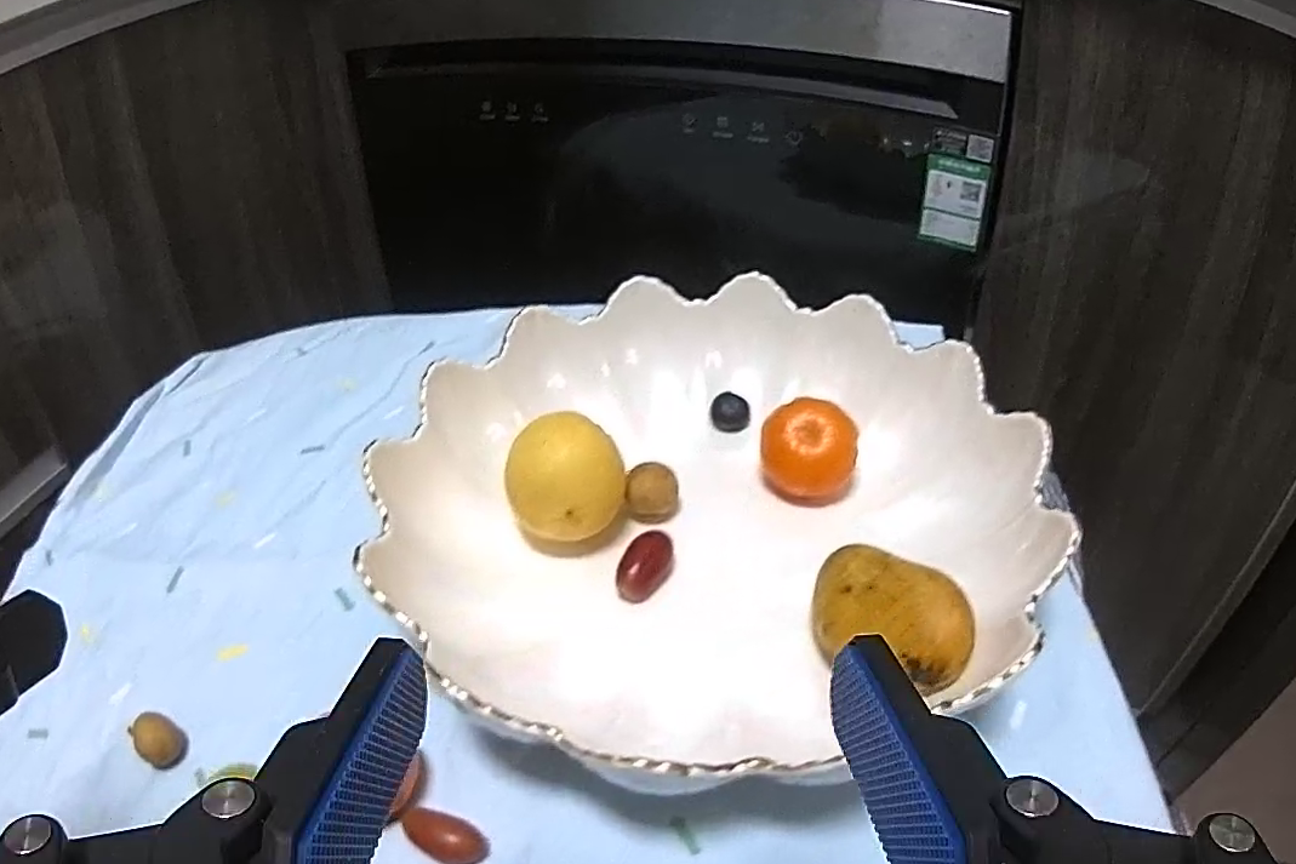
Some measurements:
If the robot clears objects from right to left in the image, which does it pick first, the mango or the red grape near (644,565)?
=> the mango
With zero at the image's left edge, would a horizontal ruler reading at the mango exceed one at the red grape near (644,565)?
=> yes
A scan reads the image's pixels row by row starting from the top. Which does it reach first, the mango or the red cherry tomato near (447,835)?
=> the mango
